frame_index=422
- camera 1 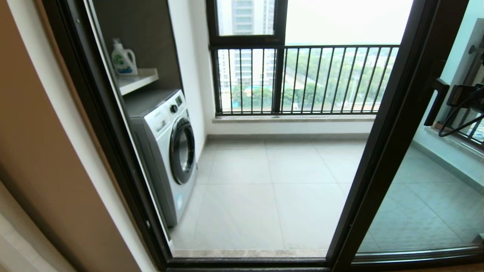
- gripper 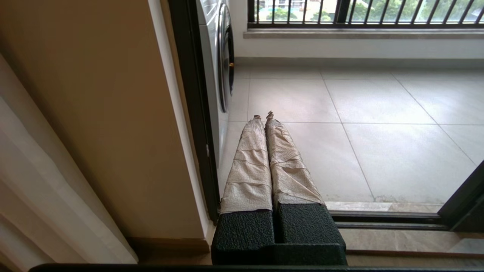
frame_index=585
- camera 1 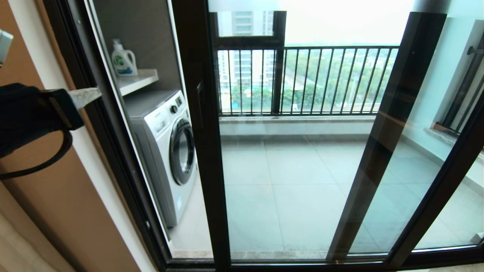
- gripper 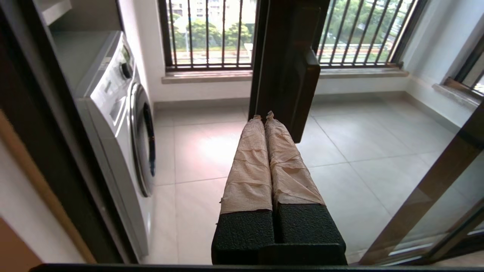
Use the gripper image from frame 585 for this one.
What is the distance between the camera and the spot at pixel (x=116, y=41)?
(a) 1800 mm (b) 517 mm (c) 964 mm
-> (c) 964 mm
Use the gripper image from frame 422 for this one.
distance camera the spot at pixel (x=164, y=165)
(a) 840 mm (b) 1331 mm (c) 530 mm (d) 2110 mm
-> (a) 840 mm
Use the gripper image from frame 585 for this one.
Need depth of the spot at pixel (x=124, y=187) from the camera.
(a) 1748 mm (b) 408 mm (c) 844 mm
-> (c) 844 mm
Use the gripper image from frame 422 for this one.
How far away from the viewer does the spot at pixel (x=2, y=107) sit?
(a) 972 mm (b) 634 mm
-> (b) 634 mm
